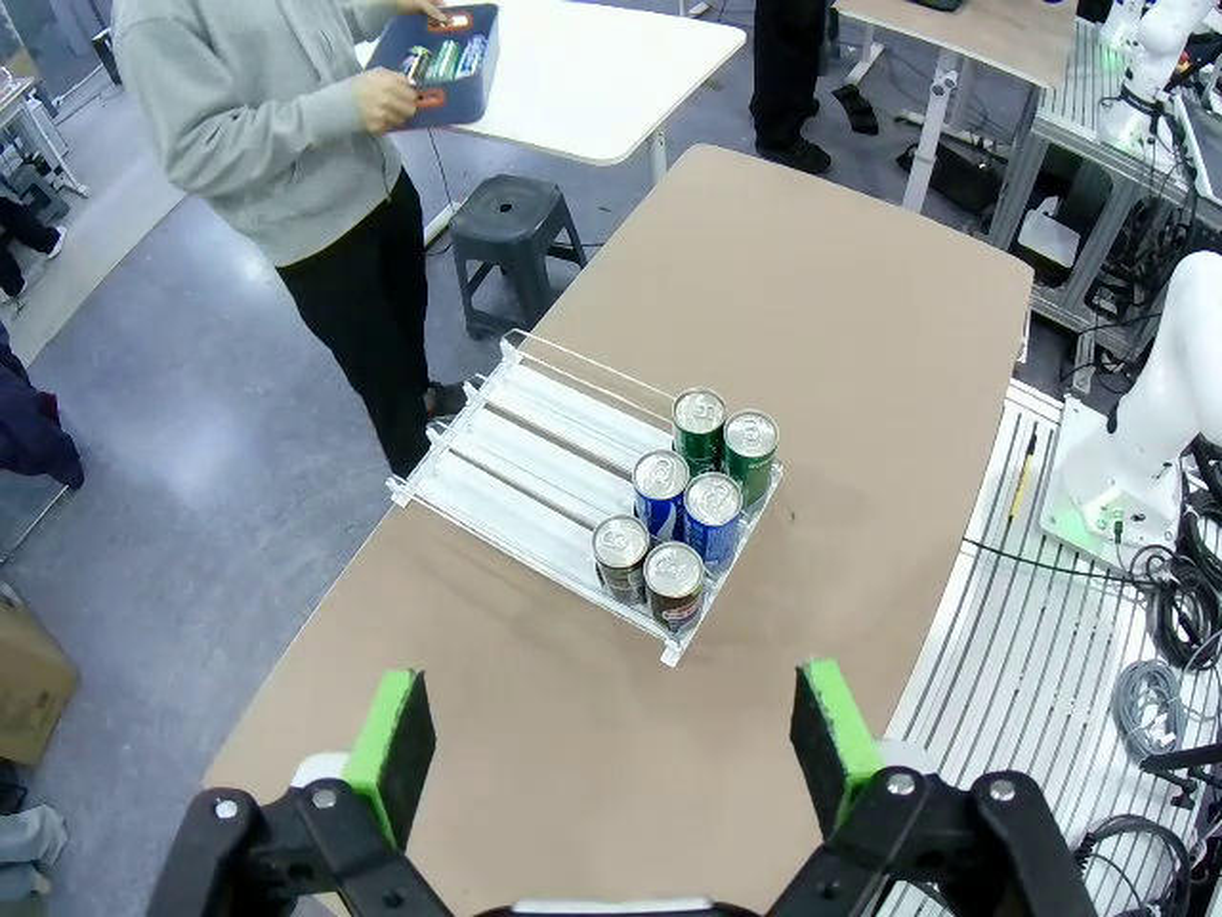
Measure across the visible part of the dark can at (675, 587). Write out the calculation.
Real size ≈ 4.8 cm
Edge pixels: (648, 587), (703, 587)
Size in the image = 703 − 648 = 55 px
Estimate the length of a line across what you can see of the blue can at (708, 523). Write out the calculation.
Real size ≈ 4.7 cm
Edge pixels: (684, 523), (737, 523)
Size in the image = 737 − 684 = 53 px
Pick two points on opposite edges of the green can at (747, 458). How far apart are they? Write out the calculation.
Real size ≈ 4.5 cm
Edge pixels: (724, 458), (772, 458)
Size in the image = 772 − 724 = 48 px
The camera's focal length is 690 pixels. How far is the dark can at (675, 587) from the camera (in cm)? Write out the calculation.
Depth = focal length × real size / size in the image = 690 × 4.8 / 55 = 60.2 cm
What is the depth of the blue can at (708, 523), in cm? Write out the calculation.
Depth = focal length × real size / size in the image = 690 × 4.7 / 53 = 61.2 cm
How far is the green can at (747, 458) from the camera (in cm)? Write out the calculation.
Depth = focal length × real size / size in the image = 690 × 4.5 / 48 = 64.7 cm
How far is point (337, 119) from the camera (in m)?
0.793
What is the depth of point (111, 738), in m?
1.484
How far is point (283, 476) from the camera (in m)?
1.881
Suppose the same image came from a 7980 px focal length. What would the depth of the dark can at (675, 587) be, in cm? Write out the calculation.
Depth = focal length × real size / size in the image = 7980 × 4.8 / 55 = 696.4 cm
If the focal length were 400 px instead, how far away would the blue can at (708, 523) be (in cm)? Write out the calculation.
Depth = focal length × real size / size in the image = 400 × 4.7 / 53 = 35.5 cm
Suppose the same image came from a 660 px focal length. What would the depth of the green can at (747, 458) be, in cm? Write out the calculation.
Depth = focal length × real size / size in the image = 660 × 4.5 / 48 = 61.9 cm
